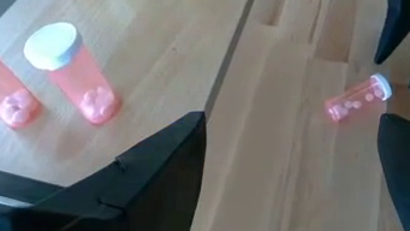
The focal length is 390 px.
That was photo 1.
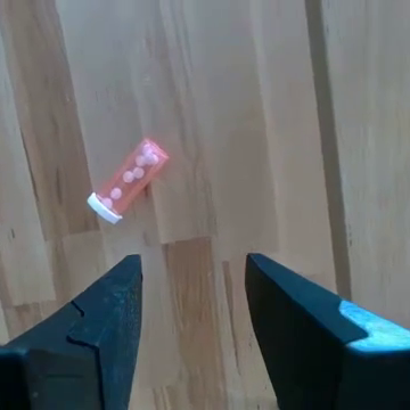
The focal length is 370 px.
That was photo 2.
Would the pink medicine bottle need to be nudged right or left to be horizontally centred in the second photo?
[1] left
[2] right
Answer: 2
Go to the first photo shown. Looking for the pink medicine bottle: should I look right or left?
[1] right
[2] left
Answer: 1
